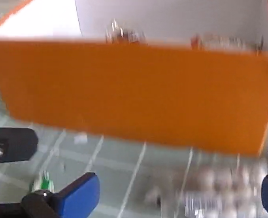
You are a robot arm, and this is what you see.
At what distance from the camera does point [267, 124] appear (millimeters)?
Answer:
236 mm
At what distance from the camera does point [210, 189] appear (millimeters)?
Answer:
239 mm
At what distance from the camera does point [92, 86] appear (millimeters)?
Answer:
265 mm
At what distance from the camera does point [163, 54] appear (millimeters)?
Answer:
219 mm
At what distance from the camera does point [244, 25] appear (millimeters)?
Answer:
390 mm
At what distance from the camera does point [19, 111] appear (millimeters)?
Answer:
332 mm
